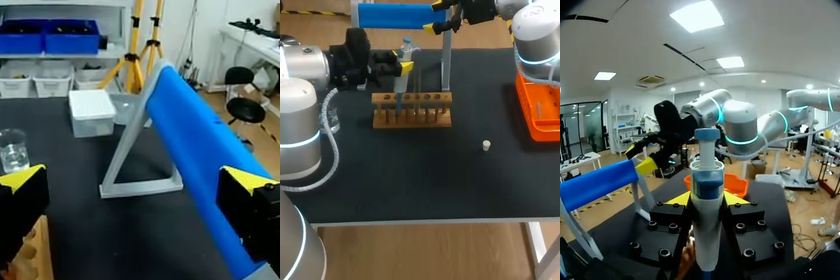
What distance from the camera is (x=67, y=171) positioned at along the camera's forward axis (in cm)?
49.5

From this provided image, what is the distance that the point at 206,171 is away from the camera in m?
0.207

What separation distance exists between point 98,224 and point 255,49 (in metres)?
1.988

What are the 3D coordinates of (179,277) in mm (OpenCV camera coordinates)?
(62, 225, 338)

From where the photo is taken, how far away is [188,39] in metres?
2.457

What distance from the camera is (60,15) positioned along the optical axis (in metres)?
1.946

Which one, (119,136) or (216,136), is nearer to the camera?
(216,136)

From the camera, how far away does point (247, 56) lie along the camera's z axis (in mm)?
2711

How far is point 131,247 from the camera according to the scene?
37.8 cm

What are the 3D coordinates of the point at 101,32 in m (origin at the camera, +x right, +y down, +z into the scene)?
(-0.375, -1.036, 2.148)

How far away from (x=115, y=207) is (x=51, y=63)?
1.861 m

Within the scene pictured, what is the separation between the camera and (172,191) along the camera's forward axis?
485 millimetres

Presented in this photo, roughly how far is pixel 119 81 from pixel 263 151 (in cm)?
146.8

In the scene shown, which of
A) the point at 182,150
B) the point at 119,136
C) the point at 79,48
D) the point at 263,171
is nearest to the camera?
the point at 263,171

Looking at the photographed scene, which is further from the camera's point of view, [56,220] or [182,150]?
[56,220]

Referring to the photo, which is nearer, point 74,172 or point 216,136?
point 216,136

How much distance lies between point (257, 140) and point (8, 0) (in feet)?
7.697

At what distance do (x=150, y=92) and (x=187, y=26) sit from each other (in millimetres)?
2382

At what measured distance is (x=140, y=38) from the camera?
2.268 m

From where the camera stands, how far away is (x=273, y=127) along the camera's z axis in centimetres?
221.7

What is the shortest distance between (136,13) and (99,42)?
39.7cm

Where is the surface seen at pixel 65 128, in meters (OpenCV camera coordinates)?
(-0.194, -0.027, 0.609)

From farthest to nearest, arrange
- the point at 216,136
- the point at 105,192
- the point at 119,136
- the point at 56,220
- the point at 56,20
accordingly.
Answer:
the point at 56,20 > the point at 119,136 > the point at 105,192 > the point at 56,220 > the point at 216,136
